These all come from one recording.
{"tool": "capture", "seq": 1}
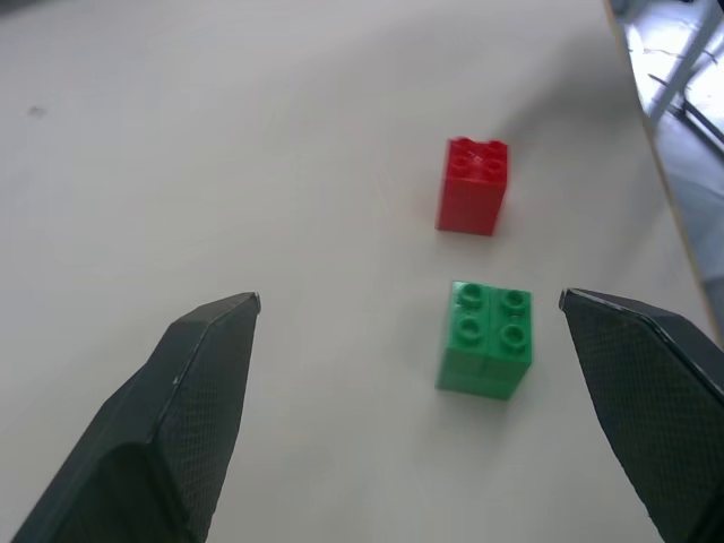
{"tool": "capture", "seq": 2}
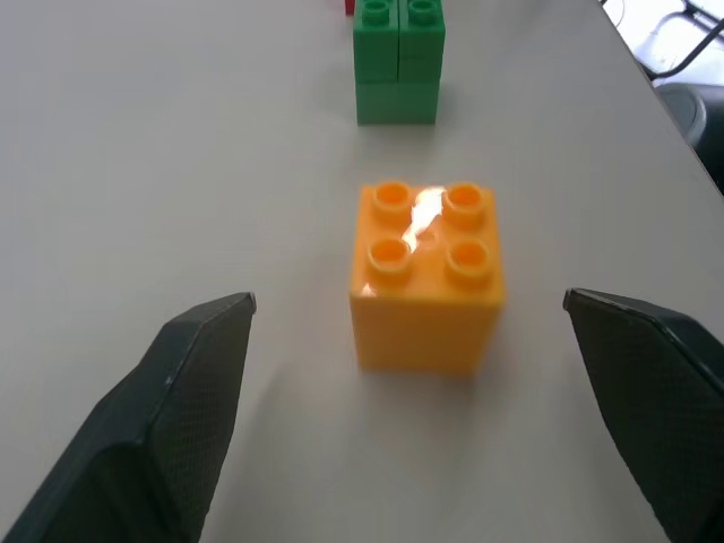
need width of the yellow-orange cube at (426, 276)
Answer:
around 3.1 centimetres
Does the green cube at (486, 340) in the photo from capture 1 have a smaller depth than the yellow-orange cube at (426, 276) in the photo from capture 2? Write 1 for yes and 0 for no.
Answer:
0
